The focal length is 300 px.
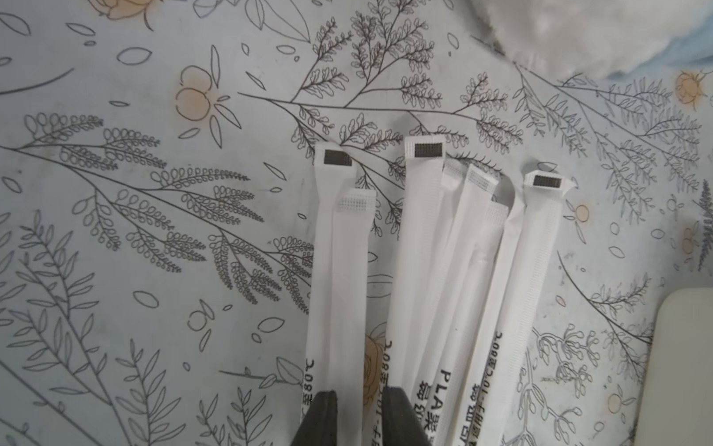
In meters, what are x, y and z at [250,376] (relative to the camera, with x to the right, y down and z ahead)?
(-0.036, 0.049, 0.101)

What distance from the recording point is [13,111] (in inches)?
3.44

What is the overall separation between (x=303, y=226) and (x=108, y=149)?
0.06 m

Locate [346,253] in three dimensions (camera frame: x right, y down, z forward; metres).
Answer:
(-0.003, 0.010, 0.101)

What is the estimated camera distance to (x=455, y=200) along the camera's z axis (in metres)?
0.12

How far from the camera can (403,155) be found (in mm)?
121

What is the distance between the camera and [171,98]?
0.325 feet

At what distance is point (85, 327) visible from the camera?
89 millimetres

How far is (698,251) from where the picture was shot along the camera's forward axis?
167mm

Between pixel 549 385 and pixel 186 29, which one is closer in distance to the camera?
pixel 186 29

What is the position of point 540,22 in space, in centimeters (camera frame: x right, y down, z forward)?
(5.6, -5.7, 9.3)

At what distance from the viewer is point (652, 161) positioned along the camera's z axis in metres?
0.16

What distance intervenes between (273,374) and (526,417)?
112 mm

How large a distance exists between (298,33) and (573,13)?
0.283 feet

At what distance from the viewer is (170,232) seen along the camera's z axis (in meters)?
0.10

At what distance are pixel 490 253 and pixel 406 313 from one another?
0.148 ft

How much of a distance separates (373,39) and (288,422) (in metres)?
0.14

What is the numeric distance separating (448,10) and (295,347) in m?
0.14

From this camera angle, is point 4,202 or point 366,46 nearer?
point 4,202

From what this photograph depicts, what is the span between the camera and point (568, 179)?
13.2cm

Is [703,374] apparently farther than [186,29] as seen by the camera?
Yes
